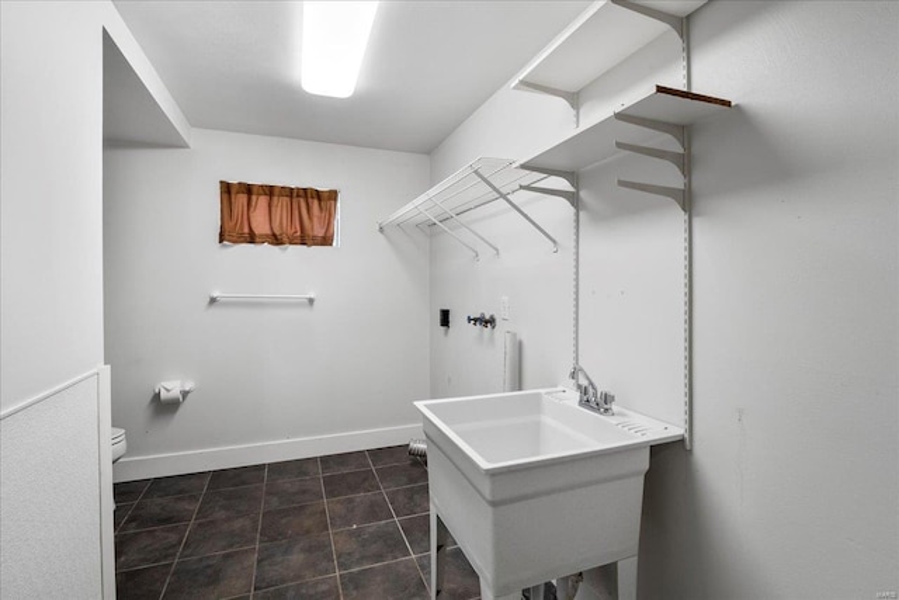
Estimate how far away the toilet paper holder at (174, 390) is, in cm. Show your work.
Opposite edges: (154, 391), (193, 390)
Physical size ≈ 26.8 cm
Apparent size = √((193 − 154)² + (391 − 390)²) = 39 px
Focal length ≈ 410 px
Depth = focal length × physical size / apparent size = 410 × 26.8 / 39 = 281.7 cm
